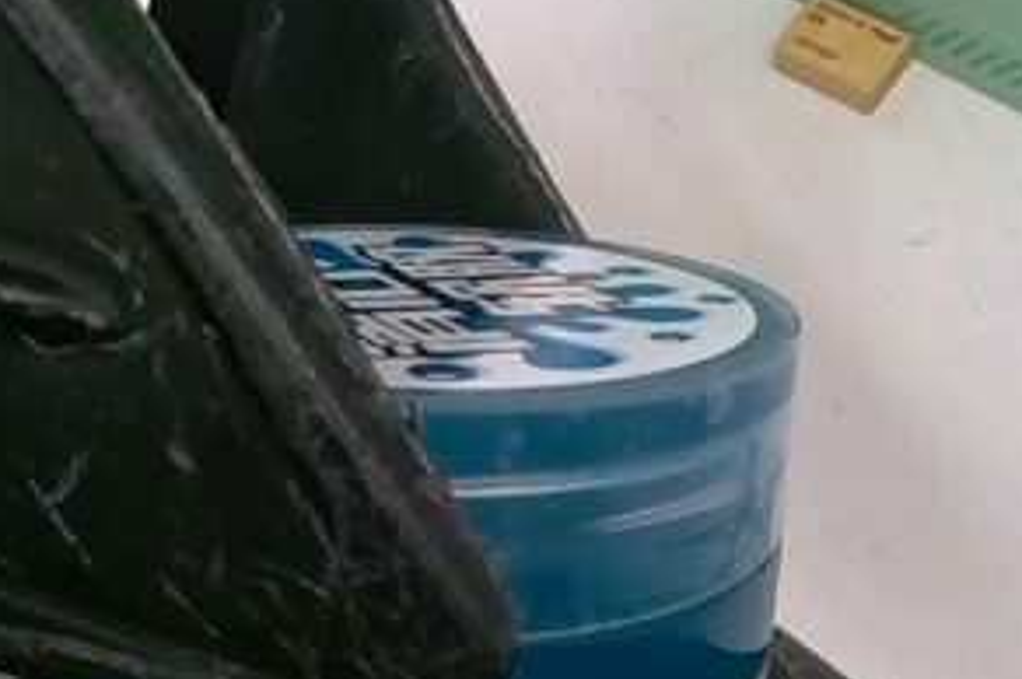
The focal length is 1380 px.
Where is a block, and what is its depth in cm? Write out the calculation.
Pixel: (838, 50)
Opposite edges: (791, 25), (898, 78)
Span in the image = √((898 - 791)² + (78 - 25)²) = 119 px
Actual span ≈ 3.4 cm
Depth = focal length × actual span / span in the image = 1380 × 3.4 / 119 = 39.4 cm
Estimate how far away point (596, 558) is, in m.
0.094
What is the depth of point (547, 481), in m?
0.091
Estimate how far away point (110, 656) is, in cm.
8.6
